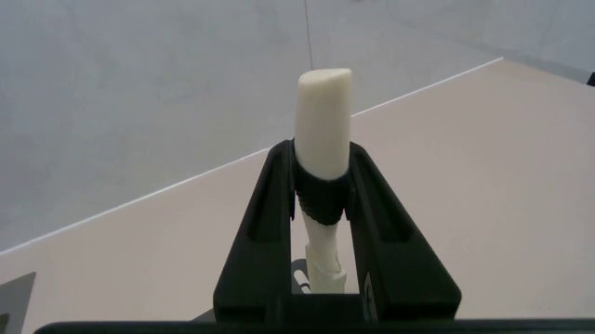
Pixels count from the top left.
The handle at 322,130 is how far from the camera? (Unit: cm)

9.1 cm

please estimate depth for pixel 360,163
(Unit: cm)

10.5 cm

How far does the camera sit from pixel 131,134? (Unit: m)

0.447 m

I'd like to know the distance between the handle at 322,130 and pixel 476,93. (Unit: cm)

63.9 cm

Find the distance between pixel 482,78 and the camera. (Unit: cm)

64.0 cm

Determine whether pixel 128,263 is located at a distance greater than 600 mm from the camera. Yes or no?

no

